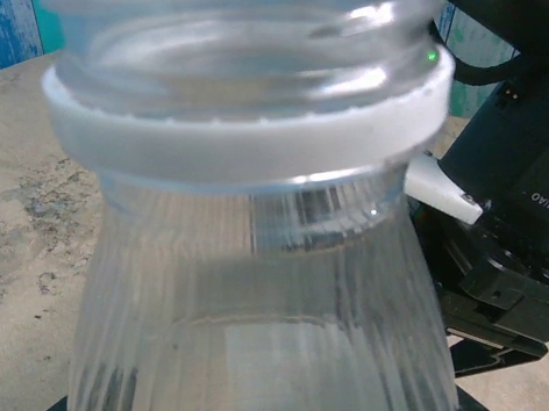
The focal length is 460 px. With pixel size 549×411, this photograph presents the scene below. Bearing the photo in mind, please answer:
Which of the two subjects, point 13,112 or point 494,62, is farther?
point 494,62

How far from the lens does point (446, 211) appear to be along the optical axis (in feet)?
0.539

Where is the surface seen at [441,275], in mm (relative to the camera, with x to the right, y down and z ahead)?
(58, 25, 158)

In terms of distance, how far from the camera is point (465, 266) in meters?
0.148

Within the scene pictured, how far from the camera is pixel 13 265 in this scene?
292 mm

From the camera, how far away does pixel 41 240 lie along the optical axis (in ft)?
1.034

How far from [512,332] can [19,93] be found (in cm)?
58.1

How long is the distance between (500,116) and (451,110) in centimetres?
49.6

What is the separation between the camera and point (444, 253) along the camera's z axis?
0.524 feet

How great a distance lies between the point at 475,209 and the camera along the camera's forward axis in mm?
162

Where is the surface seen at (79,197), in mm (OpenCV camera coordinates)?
(-158, -6, 365)

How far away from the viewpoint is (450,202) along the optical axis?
162 millimetres

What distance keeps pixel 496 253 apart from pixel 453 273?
15 millimetres

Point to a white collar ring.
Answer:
[249, 142]

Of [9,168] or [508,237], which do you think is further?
[9,168]

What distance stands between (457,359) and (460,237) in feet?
0.227

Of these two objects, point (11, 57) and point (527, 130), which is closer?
point (527, 130)

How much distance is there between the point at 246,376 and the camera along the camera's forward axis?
0.053 meters
